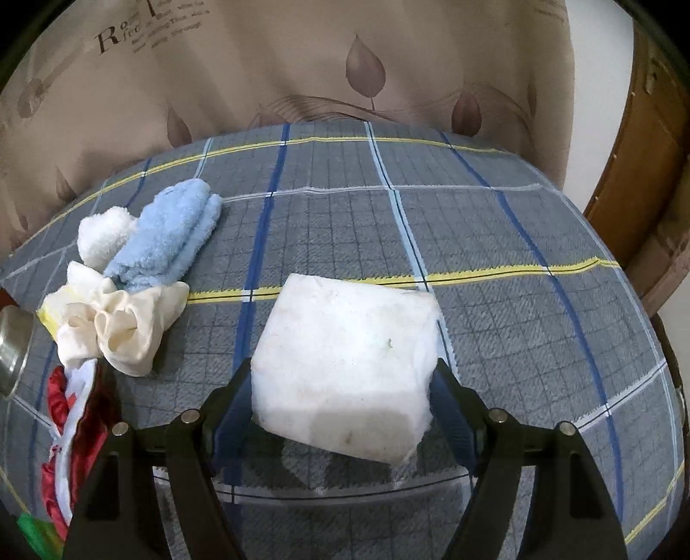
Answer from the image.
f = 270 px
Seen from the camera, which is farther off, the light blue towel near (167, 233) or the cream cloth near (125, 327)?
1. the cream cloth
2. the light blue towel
2.
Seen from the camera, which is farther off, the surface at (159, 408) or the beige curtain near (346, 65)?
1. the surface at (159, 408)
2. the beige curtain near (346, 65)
2.
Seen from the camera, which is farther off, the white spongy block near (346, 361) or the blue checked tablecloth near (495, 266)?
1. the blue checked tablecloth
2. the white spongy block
1.
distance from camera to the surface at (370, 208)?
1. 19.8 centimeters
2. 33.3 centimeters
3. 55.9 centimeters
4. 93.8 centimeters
1.
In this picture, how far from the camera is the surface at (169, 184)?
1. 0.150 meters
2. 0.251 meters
2.
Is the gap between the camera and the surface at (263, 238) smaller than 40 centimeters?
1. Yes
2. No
1.
